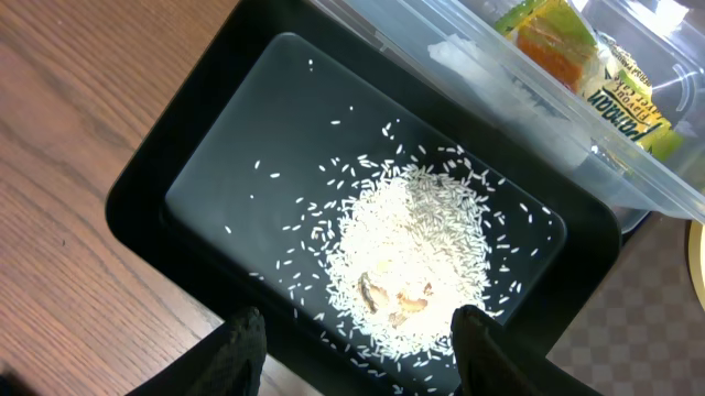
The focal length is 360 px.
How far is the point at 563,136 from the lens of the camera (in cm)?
21.4

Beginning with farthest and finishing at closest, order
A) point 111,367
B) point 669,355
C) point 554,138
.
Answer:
point 111,367, point 669,355, point 554,138

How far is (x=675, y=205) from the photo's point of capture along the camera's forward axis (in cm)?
14.9

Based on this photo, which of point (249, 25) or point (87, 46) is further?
point (87, 46)

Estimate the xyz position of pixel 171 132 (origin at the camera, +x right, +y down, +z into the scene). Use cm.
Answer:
(-11.8, -4.3, 22.8)

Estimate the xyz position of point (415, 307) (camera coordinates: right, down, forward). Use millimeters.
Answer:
(41, 73, 242)

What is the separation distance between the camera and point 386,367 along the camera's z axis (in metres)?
0.248

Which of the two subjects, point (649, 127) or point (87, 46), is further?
point (87, 46)

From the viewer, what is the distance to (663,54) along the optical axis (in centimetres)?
24.0

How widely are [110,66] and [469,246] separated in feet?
0.963

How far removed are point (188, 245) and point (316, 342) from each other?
0.376 feet

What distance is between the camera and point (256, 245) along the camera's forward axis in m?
0.254

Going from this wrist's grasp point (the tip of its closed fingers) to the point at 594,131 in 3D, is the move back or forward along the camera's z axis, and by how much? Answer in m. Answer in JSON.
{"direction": "forward", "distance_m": 0.058}

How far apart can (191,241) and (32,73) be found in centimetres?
18.0

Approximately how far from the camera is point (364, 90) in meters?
0.250

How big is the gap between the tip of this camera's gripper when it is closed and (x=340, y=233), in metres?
0.154

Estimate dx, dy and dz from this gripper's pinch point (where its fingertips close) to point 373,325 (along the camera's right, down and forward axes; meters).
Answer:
(0.014, 0.054, 0.152)

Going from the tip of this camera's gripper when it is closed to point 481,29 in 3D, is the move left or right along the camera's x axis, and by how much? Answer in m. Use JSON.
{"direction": "right", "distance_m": 0.053}

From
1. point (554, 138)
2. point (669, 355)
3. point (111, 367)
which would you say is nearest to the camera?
point (554, 138)

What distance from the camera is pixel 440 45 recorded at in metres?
0.205

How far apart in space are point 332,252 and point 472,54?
152 millimetres

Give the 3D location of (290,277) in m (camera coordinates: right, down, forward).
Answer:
(-0.046, 0.055, 0.252)

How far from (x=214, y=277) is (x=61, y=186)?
0.140 m

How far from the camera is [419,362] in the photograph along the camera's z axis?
0.809 ft

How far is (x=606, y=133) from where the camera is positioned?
14.8 centimetres

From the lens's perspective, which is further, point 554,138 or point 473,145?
point 473,145

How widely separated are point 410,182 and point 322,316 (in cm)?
11.2
